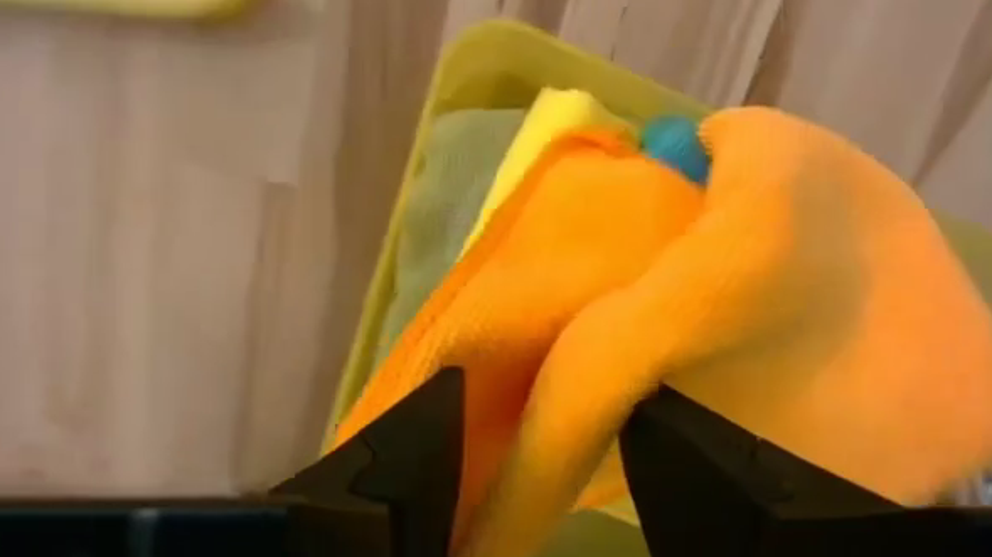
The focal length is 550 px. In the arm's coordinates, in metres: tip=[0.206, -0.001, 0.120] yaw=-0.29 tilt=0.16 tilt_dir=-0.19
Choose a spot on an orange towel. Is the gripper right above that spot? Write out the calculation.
Orange towel: pixel (546, 421)
Spot straight below the gripper: (551, 396)
Gap right in the picture: about -0.005 m
Gap up in the picture: about 0.006 m, after correcting for the viewing angle (in raw pixels, the point is below the landing spot)
Picture right, in the arm's axes = (cos(yaw), sin(yaw)) = (cos(-0.29), sin(-0.29)) = (0.958, -0.286)
Picture up, in the arm's axes = (-sin(yaw), cos(yaw)) = (0.286, 0.958)
Move = gap right * picture right + gap up * picture up = -0.005 * (0.958, -0.286) + 0.006 * (0.286, 0.958) = (-0.003, 0.007) m
Target = tip + move = (0.206, -0.001) + (-0.003, 0.007) = (0.203, 0.006) m
Length of the move = sqrt((-0.003)^2 + 0.007^2) = 0.008 m
Lined up (within 0.02 m)? 0.008 < 0.02, so yes
